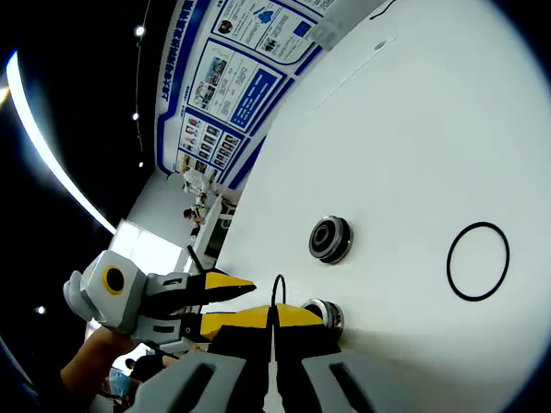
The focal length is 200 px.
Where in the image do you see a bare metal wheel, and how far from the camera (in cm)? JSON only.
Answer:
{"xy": [325, 312], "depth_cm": 12.4}

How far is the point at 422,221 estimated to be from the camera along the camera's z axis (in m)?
0.106

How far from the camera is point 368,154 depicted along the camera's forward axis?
0.194 m

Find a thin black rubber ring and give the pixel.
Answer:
(278, 288)

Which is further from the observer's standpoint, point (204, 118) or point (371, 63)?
point (204, 118)

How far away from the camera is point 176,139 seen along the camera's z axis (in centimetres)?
307.3

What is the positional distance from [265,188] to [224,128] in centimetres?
257.8

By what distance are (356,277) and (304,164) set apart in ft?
0.817

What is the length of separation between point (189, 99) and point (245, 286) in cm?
294.8

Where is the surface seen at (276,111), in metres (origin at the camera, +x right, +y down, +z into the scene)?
(0.015, -1.239, 2.323)

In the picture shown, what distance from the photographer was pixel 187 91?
86.57 inches

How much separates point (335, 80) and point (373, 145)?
34.2cm

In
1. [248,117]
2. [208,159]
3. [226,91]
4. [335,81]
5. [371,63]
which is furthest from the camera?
[208,159]

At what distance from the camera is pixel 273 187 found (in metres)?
0.450

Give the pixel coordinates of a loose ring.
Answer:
(479, 260)

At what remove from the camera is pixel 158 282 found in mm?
174

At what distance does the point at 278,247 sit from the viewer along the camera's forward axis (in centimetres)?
28.5

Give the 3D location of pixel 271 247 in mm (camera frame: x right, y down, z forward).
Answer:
(-6, 65, 306)

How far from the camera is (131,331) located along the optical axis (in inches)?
4.79

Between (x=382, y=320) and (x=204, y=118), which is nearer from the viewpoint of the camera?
(x=382, y=320)
